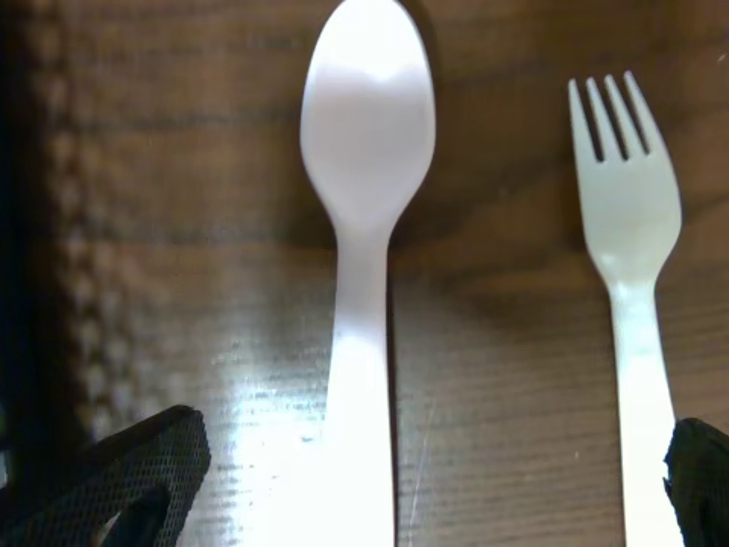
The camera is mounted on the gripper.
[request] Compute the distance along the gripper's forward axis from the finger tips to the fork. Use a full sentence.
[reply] The approach depth from the fingertips to the fork is about 5.2 cm.
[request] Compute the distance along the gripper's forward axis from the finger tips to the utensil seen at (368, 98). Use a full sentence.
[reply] The approach depth from the fingertips to the utensil seen at (368, 98) is about 5.7 cm.
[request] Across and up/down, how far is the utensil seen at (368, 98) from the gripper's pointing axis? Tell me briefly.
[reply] You'd move 1.6 cm to the left and 6.0 cm up.
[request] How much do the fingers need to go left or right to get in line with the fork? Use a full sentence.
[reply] The side offset from the fingertips to the fork works out to 4.9 cm to the right.
